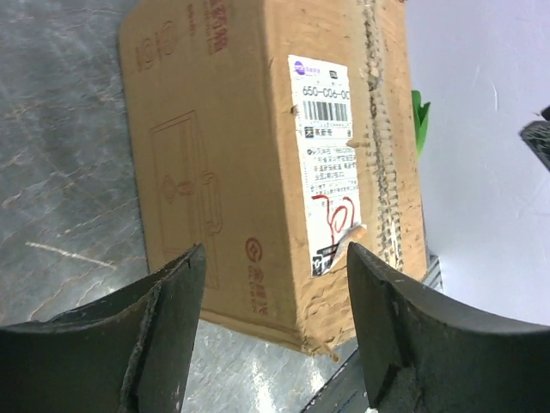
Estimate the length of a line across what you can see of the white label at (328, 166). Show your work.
Actual size ≈ 11.5 cm
Endpoints: (317, 60), (337, 248)
Size in the image = √((337 - 317)² + (248 - 60)²) = 189 px
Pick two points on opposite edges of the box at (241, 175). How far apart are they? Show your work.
Actual size ≈ 25.0 cm
Endpoints: (139, 185), (416, 160)
Size in the image = √((416 - 139)² + (185 - 160)²) = 278 px
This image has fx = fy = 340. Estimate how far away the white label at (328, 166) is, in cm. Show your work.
Depth = focal length · actual size / size in the image = 340 · 11.5 / 189 = 20.7 cm
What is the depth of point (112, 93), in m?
0.295
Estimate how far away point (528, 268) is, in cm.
74.4
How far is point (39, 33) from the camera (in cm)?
25.7
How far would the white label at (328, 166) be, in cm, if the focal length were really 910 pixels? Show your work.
Depth = focal length · actual size / size in the image = 910 · 11.5 / 189 = 55.4 cm
